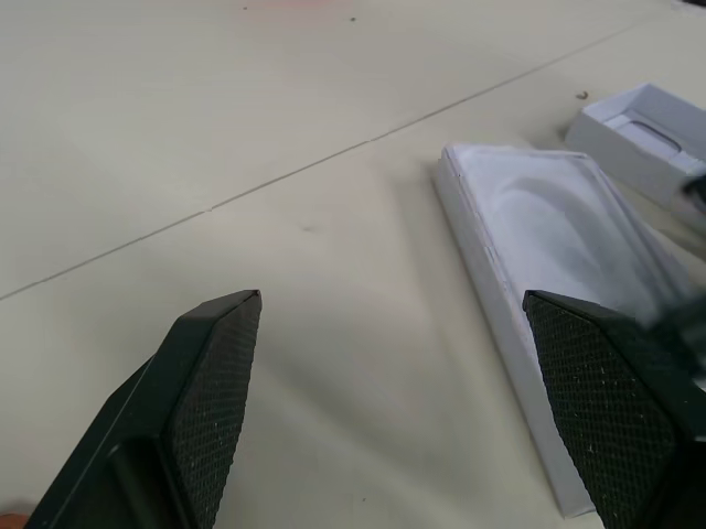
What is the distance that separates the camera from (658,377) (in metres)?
0.062

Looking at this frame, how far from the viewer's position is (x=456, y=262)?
222mm

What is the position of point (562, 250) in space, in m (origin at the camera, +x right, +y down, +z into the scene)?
(0.108, -0.008, 0.223)

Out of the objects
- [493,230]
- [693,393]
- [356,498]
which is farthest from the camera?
[493,230]

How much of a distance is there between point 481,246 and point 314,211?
3.48 inches

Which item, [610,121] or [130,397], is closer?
[130,397]

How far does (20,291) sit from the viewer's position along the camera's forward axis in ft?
0.590

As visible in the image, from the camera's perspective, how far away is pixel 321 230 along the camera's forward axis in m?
0.224

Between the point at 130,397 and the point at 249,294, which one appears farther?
the point at 249,294

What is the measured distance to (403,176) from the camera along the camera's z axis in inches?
10.36

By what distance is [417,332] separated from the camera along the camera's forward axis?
0.626 feet

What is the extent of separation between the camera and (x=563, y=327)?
85 mm

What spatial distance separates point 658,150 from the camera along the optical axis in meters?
0.321

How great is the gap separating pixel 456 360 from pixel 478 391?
15mm

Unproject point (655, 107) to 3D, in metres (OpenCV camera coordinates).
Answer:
(0.231, -0.122, 0.328)

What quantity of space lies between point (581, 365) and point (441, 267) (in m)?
0.142

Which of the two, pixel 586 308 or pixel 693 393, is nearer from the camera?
pixel 693 393

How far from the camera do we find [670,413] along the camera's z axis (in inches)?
2.23

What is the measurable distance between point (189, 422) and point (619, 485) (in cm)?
6.5

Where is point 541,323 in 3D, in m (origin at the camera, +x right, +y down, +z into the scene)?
(0.042, 0.013, 0.096)

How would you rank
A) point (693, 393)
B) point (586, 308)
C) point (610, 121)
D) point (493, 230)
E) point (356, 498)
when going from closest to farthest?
point (693, 393), point (586, 308), point (356, 498), point (493, 230), point (610, 121)

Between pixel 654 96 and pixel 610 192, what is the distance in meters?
0.148

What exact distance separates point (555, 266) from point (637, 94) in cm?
21.5
